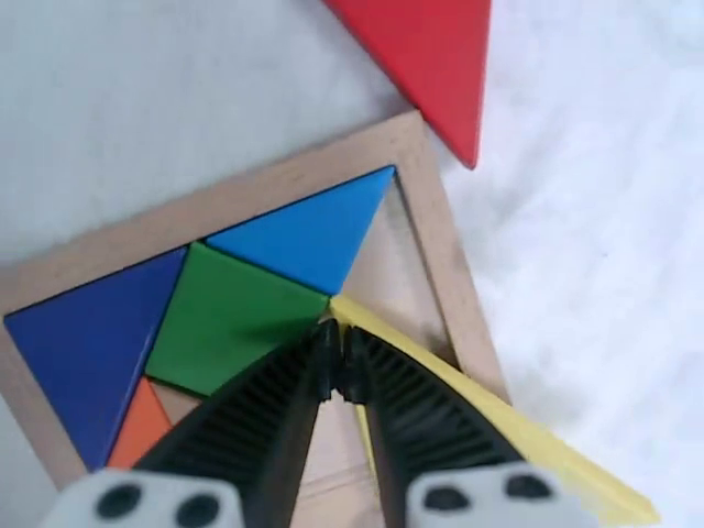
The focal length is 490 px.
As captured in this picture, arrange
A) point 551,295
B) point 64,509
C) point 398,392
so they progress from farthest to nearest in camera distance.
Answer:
point 551,295 > point 398,392 > point 64,509

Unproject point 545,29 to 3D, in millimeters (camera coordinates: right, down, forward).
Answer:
(42, -55, 116)

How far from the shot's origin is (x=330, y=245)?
0.386ft

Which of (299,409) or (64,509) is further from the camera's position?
(299,409)

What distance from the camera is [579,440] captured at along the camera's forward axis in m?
0.142

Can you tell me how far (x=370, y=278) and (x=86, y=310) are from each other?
6.8 cm

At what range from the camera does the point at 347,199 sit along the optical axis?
4.55 inches

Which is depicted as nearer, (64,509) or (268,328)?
(64,509)

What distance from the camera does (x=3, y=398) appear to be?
12.5 centimetres

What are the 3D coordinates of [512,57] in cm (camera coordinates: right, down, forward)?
(3.5, -4.8, 11.7)

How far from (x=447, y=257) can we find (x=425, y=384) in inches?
1.40

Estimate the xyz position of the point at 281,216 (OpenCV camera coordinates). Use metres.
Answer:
(-0.019, -0.011, 0.116)

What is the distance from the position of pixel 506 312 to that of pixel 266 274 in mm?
64

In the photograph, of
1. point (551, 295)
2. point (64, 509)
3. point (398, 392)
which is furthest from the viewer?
point (551, 295)

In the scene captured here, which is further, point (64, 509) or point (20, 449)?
point (20, 449)

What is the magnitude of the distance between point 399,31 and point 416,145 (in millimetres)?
25

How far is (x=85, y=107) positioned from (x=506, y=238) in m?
0.106

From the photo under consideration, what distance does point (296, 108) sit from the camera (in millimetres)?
118

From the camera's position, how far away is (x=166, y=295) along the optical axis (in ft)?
0.386

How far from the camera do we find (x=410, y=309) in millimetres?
131

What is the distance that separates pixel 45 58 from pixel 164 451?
0.092 m

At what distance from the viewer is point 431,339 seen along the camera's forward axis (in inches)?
5.23

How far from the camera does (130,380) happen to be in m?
0.122
